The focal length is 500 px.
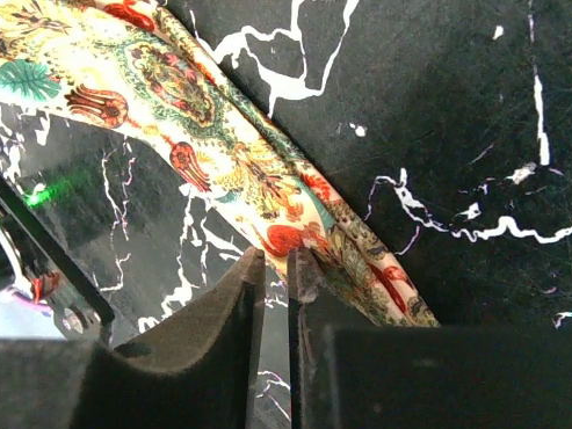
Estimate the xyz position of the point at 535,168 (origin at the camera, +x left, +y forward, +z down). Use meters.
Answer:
(-0.049, 0.096, -0.009)

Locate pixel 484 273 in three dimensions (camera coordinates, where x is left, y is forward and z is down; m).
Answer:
(-0.046, 0.116, 0.014)

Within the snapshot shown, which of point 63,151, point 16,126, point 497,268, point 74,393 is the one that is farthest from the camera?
point 16,126

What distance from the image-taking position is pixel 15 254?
0.320m

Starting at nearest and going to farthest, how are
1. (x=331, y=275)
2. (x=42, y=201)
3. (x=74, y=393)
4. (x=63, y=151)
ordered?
1. (x=74, y=393)
2. (x=331, y=275)
3. (x=63, y=151)
4. (x=42, y=201)

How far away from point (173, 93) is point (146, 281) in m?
0.128

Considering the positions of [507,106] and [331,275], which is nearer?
[507,106]

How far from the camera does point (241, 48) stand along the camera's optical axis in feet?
0.433

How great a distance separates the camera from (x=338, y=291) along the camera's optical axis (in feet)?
0.453

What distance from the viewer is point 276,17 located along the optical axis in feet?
0.394

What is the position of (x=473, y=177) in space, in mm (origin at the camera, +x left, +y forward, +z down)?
(-40, 106, -8)

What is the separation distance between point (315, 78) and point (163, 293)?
0.150 metres

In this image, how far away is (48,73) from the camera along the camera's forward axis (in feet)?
0.441

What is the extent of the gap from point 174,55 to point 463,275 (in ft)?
0.314

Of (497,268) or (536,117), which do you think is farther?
(497,268)

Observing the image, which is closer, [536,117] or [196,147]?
[536,117]

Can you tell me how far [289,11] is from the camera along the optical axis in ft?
0.383

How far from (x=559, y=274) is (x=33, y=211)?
29.4 cm

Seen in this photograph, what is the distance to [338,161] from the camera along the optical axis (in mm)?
129

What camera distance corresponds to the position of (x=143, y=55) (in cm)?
13.7

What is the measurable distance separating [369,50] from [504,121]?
32 millimetres

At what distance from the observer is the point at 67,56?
0.439ft
